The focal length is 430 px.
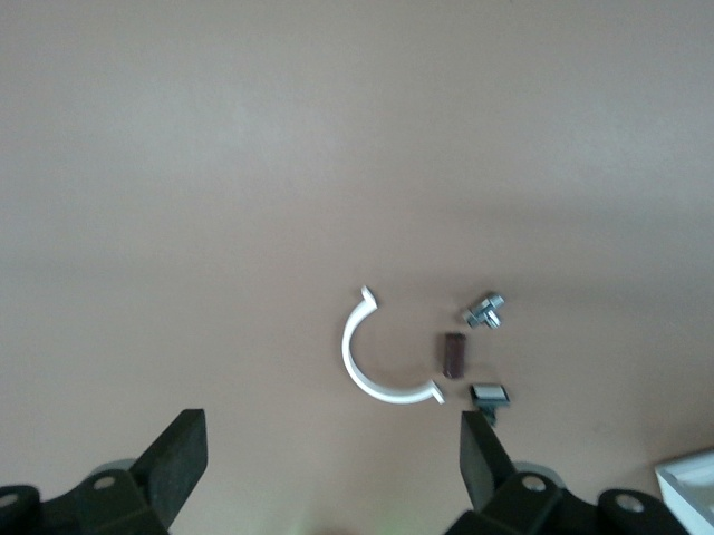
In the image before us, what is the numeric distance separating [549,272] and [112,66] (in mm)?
644

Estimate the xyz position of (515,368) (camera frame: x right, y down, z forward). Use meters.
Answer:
(0.228, 0.141, 0.631)

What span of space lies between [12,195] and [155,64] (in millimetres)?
279

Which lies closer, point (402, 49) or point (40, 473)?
point (402, 49)

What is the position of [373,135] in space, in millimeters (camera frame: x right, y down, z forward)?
(17, -179, 564)

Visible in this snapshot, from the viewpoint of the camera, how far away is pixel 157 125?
1.875 ft

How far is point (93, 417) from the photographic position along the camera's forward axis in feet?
2.23

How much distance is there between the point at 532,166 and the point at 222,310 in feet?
1.55

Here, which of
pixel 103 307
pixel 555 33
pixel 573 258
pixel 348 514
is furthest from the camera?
pixel 348 514

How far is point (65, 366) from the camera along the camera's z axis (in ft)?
2.17

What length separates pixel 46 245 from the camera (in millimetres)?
616

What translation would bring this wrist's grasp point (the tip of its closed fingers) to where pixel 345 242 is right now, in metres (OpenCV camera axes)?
(-0.011, -0.104, 0.434)

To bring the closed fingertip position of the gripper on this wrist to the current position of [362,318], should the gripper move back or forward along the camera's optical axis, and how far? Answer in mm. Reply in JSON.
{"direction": "forward", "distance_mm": 457}

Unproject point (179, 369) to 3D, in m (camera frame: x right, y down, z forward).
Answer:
(-0.276, 0.148, 0.654)

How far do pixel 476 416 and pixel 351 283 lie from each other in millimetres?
457

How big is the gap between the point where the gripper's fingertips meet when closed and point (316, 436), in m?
0.55

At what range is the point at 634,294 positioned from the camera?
59.9cm

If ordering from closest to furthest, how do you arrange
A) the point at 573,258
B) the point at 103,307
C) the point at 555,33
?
1. the point at 555,33
2. the point at 573,258
3. the point at 103,307

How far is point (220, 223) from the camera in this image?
0.60 metres

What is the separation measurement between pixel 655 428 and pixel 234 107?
76.2 cm

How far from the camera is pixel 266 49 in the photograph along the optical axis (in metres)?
0.55

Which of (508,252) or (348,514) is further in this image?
(348,514)

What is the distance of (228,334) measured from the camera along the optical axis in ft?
2.09

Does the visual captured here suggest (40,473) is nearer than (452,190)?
No

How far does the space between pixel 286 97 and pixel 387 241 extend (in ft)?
0.76

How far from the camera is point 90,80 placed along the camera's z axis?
562mm

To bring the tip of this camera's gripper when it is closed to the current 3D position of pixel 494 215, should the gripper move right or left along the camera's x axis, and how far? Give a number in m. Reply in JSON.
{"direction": "right", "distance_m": 0.191}
